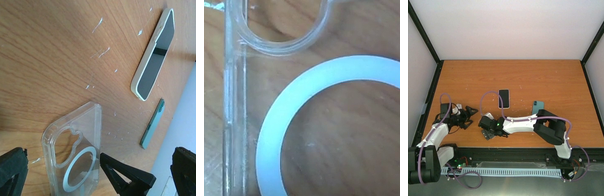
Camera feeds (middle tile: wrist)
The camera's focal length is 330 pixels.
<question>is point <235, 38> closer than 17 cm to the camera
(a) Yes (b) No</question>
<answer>a</answer>
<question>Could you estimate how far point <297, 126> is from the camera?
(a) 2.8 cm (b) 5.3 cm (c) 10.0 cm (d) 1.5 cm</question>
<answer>c</answer>
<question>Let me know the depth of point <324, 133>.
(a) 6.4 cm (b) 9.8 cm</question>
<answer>b</answer>
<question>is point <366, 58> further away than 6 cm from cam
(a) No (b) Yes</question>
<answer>b</answer>
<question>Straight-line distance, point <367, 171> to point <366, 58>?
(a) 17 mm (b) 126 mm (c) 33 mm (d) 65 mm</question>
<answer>c</answer>
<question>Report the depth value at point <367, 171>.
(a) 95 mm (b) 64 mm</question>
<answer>a</answer>
